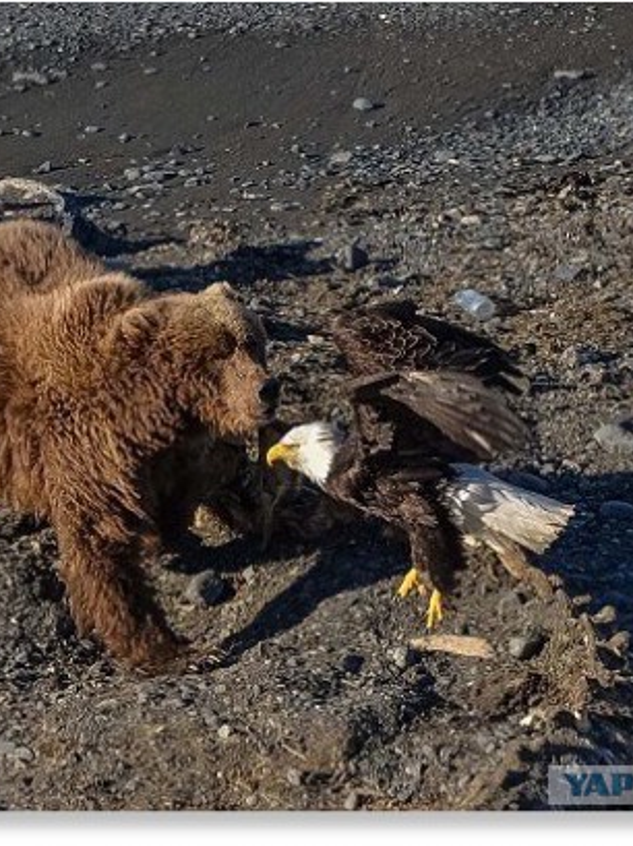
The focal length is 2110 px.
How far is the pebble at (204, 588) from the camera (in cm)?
883.6
